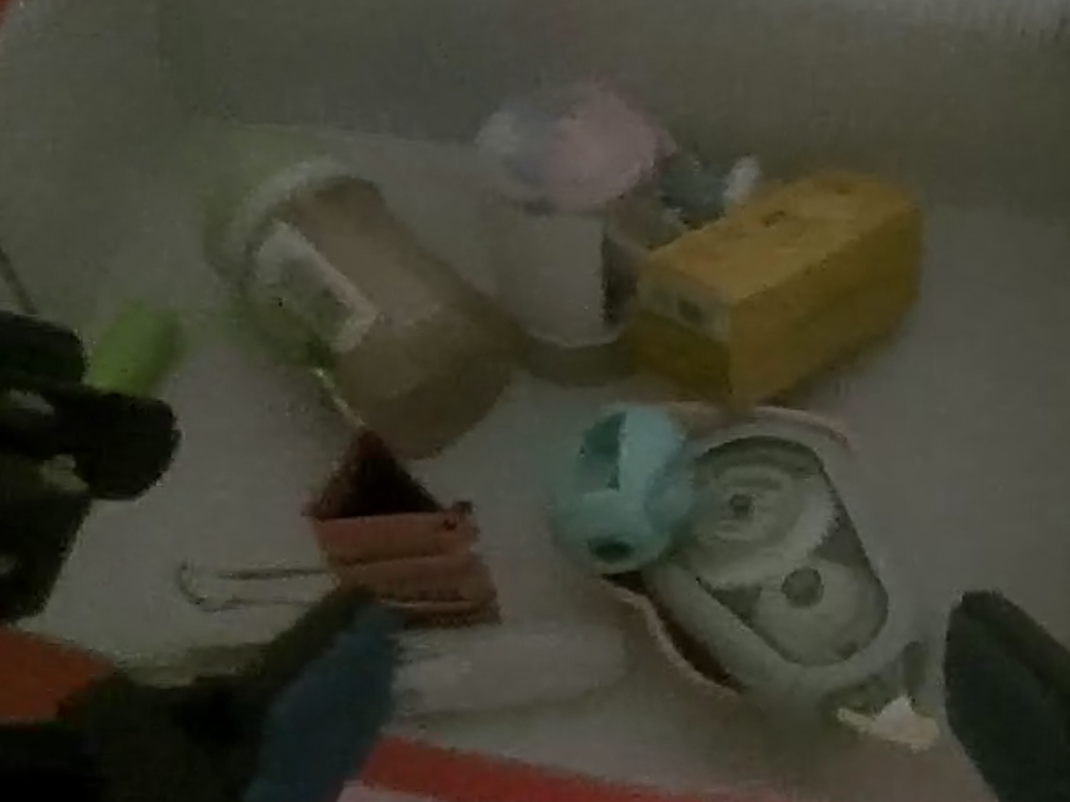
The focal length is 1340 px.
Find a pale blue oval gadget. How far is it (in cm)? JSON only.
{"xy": [628, 477], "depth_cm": 26.0}
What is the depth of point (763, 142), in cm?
35.3
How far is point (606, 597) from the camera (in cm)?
28.8
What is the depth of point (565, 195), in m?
0.277
